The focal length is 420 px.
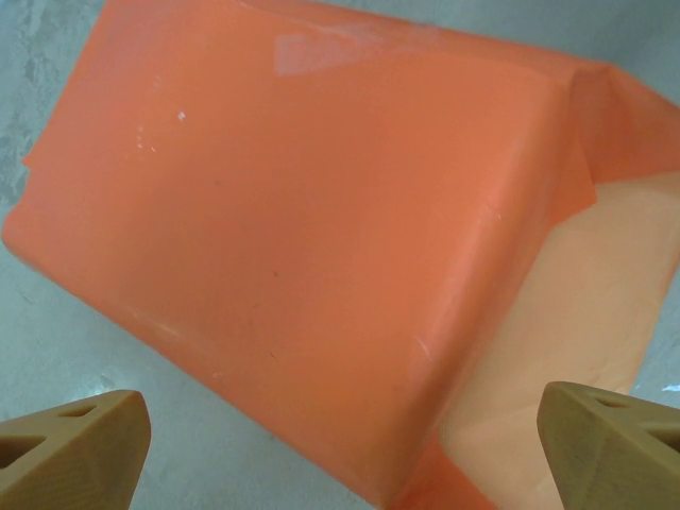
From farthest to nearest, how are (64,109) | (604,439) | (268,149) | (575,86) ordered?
1. (64,109)
2. (268,149)
3. (575,86)
4. (604,439)

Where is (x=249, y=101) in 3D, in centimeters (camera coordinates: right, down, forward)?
(-3.3, -5.8, 16.0)

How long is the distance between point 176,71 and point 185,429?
0.179 metres

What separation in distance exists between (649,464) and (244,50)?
177mm

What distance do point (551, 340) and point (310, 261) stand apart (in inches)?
4.37

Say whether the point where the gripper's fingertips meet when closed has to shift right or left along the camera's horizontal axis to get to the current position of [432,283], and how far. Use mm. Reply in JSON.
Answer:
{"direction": "right", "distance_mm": 29}

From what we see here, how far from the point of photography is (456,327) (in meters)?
0.122

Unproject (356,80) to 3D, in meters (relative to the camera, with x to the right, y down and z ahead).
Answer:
(0.007, -0.062, 0.148)

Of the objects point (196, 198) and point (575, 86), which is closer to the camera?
point (575, 86)

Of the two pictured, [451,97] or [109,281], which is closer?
[451,97]

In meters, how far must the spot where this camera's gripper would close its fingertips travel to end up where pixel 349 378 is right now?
0.036

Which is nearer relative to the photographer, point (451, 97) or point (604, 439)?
point (604, 439)

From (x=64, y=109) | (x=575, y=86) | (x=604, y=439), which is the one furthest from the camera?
(x=64, y=109)

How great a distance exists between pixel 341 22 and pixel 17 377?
0.956 feet

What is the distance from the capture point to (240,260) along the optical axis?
148mm

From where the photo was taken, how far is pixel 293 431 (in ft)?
0.431

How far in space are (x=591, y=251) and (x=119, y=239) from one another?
0.646 ft

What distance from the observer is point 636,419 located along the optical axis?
0.072 meters

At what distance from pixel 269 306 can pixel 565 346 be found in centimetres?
12.4

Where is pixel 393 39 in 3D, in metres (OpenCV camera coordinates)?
(0.021, -0.076, 0.147)

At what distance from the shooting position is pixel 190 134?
0.165 meters

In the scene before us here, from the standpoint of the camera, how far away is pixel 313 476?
0.194m

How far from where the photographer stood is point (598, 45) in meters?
0.197

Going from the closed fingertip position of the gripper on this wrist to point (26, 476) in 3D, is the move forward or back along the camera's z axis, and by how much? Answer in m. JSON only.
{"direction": "back", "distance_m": 0.033}

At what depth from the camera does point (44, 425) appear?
0.074 meters

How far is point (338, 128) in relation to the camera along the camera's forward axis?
5.75 inches

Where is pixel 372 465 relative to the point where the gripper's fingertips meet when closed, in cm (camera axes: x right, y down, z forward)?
(1.0, 3.0, 3.0)
